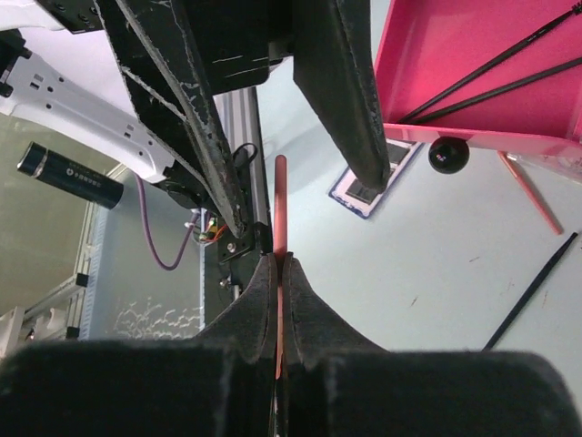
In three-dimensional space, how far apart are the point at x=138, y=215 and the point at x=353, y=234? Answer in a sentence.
The estimated distance from the point at x=353, y=234 to the point at x=138, y=215 is 53.6 cm.
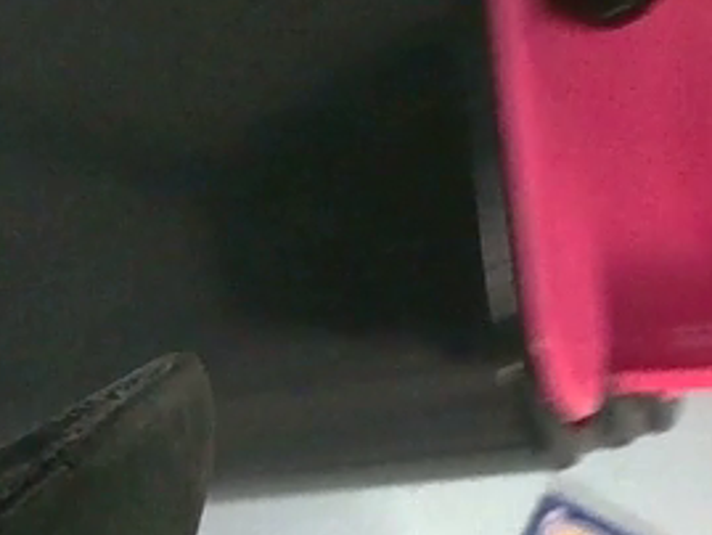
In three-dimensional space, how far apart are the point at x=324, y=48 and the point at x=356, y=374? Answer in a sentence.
The estimated distance from the point at x=356, y=374 to the point at x=324, y=48 is 5.8 cm.
